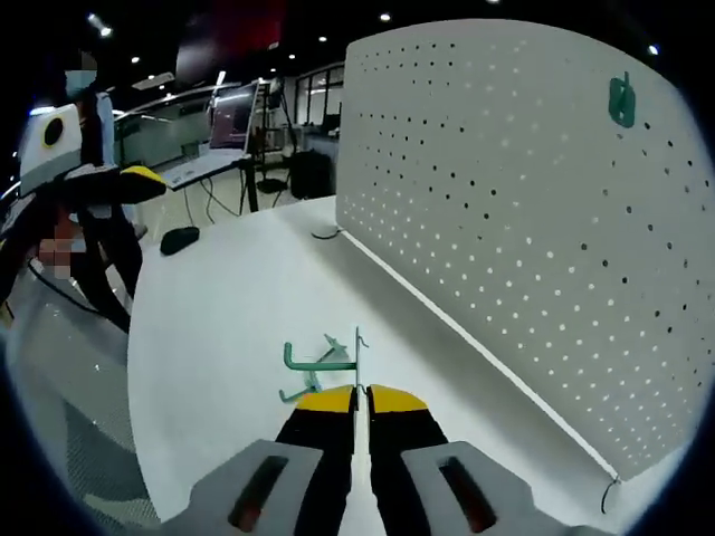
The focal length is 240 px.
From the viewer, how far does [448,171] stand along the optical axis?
227 mm

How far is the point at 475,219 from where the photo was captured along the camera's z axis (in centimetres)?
22.1

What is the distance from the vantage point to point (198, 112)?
3.623 m

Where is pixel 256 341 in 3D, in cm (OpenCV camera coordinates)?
(-12.3, 7.7, 25.2)

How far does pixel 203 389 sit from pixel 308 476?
22.4 centimetres

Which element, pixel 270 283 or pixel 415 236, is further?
pixel 270 283

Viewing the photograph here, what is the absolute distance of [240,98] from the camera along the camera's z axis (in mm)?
517

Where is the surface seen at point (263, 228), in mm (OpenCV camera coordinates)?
(-208, -102, 465)

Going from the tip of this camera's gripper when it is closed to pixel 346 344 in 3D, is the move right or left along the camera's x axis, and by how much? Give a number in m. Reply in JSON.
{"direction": "left", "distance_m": 0.028}

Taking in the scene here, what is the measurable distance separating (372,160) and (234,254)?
0.288 m

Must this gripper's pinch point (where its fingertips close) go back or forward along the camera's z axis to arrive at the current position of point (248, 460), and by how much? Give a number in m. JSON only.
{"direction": "back", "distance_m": 0.082}

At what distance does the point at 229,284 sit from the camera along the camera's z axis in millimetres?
321

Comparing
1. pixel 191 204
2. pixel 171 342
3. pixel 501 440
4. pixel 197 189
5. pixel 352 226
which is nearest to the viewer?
pixel 501 440

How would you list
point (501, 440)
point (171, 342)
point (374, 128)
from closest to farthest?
point (501, 440) < point (171, 342) < point (374, 128)

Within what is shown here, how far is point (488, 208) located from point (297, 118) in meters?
6.684

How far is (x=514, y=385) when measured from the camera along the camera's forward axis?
219mm

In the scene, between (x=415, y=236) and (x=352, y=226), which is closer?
(x=415, y=236)

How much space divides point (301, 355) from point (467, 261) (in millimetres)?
213

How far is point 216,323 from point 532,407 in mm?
409

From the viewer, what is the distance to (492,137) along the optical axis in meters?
0.169

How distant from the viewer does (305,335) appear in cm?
26.7

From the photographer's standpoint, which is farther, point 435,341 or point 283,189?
point 283,189

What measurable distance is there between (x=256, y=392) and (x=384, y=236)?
0.278 meters

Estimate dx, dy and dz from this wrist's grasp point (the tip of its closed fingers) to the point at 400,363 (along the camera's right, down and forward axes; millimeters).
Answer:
(32, 42, 119)

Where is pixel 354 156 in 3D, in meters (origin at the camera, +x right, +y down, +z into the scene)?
(-0.011, -0.197, 0.354)

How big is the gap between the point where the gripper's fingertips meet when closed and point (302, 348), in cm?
14.9

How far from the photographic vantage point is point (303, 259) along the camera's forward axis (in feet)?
1.267
